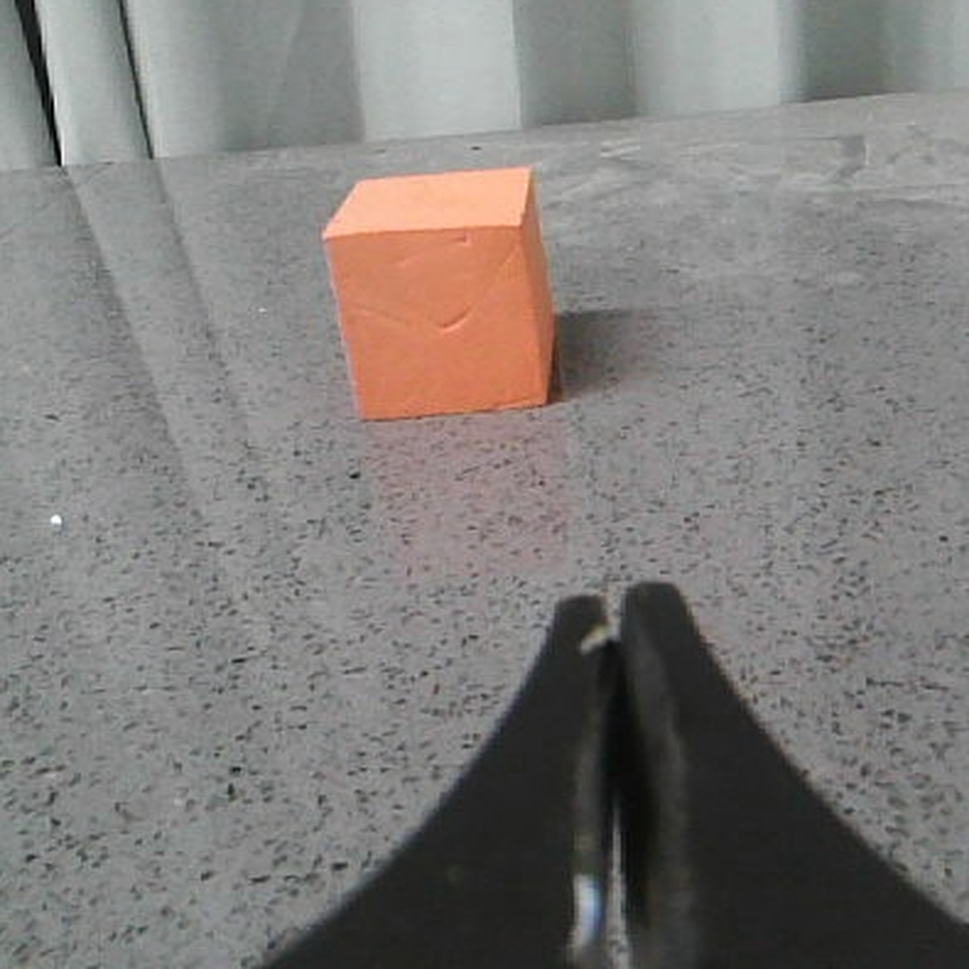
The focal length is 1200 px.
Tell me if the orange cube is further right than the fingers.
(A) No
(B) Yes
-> A
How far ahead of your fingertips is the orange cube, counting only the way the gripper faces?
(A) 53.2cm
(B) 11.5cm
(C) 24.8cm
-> C
